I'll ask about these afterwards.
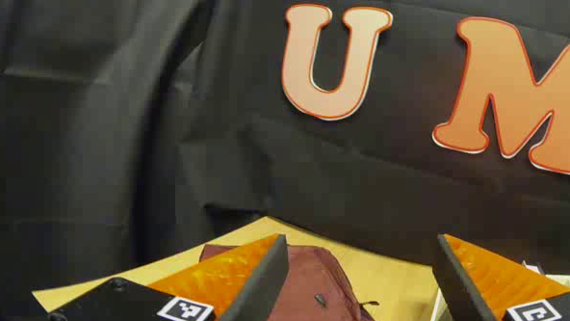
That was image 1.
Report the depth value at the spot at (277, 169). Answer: Approx. 83.8 cm.
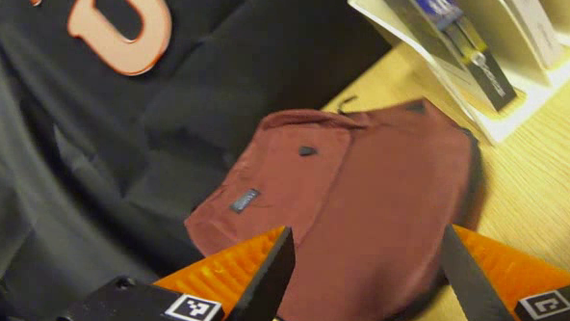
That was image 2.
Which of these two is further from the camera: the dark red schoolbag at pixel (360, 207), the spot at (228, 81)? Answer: The spot at (228, 81).
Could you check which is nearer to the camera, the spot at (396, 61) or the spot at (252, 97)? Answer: The spot at (396, 61).
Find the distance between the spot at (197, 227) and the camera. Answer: Approx. 42.3 cm.
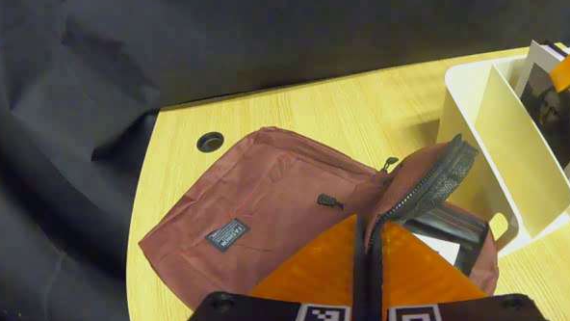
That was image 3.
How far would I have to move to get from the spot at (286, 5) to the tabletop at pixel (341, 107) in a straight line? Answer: Approx. 24.1 cm.
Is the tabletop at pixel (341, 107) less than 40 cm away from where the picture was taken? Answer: No.
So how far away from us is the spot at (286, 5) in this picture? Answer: Approx. 42.6 cm.
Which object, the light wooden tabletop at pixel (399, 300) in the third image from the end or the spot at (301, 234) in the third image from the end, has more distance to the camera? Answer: The spot at (301, 234) in the third image from the end.
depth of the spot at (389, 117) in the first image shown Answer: Approx. 62.6 cm.
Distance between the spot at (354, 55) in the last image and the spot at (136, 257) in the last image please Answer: Approx. 57.2 cm.
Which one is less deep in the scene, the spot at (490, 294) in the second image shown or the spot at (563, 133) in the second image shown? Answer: The spot at (490, 294) in the second image shown.
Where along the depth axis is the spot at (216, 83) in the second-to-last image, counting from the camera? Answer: Approx. 67.1 cm.
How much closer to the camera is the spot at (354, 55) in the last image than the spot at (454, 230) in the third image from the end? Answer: 8.4 cm.
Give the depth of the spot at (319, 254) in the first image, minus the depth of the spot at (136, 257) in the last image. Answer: 18.3 cm.
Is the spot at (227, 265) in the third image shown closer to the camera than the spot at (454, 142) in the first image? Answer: Yes.
